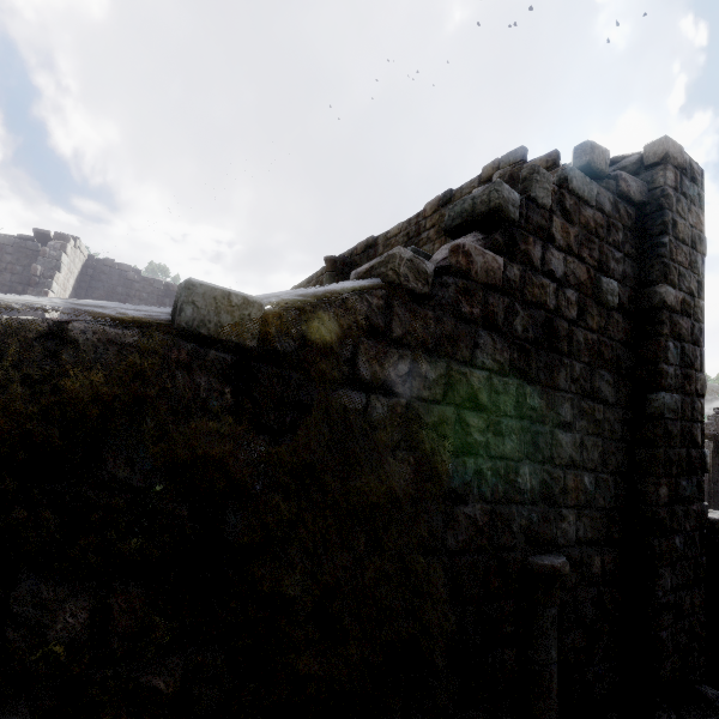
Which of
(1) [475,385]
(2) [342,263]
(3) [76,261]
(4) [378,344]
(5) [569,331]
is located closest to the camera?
(4) [378,344]

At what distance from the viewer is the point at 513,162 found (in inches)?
315

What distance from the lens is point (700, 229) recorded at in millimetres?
5792

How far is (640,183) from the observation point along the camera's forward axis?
213 inches

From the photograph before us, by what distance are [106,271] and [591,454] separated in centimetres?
2158

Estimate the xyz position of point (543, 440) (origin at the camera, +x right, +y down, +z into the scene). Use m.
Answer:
(1.98, 0.87, 4.16)

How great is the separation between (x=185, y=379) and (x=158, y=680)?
66.1 inches

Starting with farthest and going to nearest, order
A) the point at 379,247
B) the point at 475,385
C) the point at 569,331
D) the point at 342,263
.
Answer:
1. the point at 342,263
2. the point at 379,247
3. the point at 569,331
4. the point at 475,385

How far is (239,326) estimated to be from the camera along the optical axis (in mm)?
2565

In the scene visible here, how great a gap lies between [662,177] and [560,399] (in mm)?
3752

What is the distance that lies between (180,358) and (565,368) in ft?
13.2

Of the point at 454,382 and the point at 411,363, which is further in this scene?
the point at 454,382

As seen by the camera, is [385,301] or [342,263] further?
[342,263]

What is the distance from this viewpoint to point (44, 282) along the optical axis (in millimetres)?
13645

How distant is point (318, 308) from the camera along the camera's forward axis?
113 inches

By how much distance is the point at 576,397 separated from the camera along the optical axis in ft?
14.8

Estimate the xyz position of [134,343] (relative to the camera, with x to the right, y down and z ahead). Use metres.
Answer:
(-1.33, -0.10, 2.26)

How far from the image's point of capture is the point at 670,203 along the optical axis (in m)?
5.32

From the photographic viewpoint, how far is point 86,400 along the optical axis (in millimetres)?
2072

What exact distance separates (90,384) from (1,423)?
40 cm

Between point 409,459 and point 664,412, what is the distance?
3802 mm

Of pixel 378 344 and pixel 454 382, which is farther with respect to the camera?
pixel 454 382

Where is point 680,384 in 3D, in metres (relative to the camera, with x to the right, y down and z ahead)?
(4.30, 0.33, 5.16)
